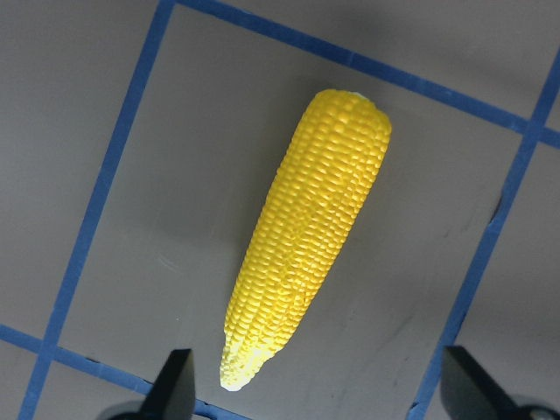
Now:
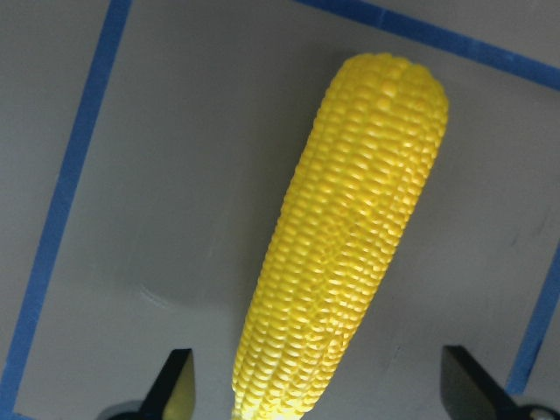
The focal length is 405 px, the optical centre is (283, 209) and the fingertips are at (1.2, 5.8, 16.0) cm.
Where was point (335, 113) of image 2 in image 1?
[306, 131]
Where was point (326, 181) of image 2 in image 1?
[297, 180]
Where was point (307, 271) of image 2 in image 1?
[280, 244]
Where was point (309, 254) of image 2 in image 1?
[282, 232]
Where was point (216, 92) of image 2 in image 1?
[222, 109]
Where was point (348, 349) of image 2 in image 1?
[311, 306]
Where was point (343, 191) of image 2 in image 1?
[308, 188]
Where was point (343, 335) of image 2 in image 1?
[305, 293]
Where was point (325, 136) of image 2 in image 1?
[298, 148]
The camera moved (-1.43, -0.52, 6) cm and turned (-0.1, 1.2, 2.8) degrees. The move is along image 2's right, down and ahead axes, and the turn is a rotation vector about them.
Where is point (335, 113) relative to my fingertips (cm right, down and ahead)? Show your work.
In image 1: (306, 131)
Lens distortion: small
Corrected for the turn = (306, 131) rotated by (0.1, -1.2, -2.8) degrees = (294, 130)
Shift in x = 294 - 335 = -41 px
Pixels from centre = 294 - 283 = 11 px
Depth = (focal length * move right - pixels from centre * move ahead) / shift = (405 * (-1.43) - 11 * 6) / (-41) = (-579.15 - 66) / (-41) = -645.15 / (-41) = 15.7 cm
Right of the camera = (x - centre x) * depth / focal length = (335 - 283) * 15.7 / 405 = 2.0 cm
Down from the camera = (y - centre y) * depth / focal length = (113 - 209) * 15.7 / 405 = -3.7 cm
From the fingertips = (right, down, depth) - fingertips = (2.0, -3.7, 15.7) - (1.2, 5.8, 16.0) = (0.8, -9.5, -0.3) cm
Would the fingertips close on that exact spot? no
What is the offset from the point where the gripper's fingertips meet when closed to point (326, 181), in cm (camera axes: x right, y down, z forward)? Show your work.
In image 1: (297, 180)
Lens distortion: small
Corrected for the turn = (297, 180) rotated by (0.1, -1.2, -2.8) degrees = (287, 179)
Shift in x = 287 - 326 = -39 px
Pixels from centre = 287 - 283 = 4 px
Depth = (focal length * move right - pixels from centre * move ahead) / shift = (405 * (-1.43) - 4 * 6) / (-39) = (-579.15 - 24) / (-39) = -603.15 / (-39) = 15.5 cm
Right of the camera = (x - centre x) * depth / focal length = (326 - 283) * 15.5 / 405 = 1.6 cm
Down from the camera = (y - centre y) * depth / focal length = (181 - 209) * 15.5 / 405 = -1.1 cm
From the fingertips = (right, down, depth) - fingertips = (1.6, -1.1, 15.5) - (1.2, 5.8, 16.0) = (0.4, -6.9, -0.5) cm
Would the fingertips close on that exact spot? no
